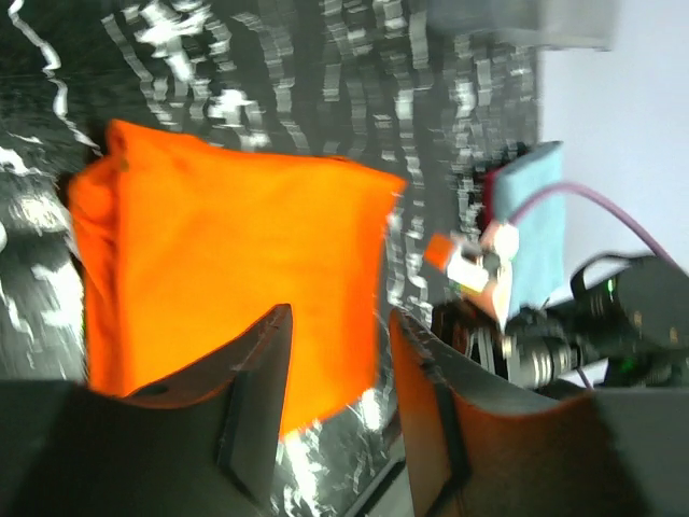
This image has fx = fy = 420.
| distance, fingertips to the orange cloth located at 199,236 | 12.0 centimeters. |
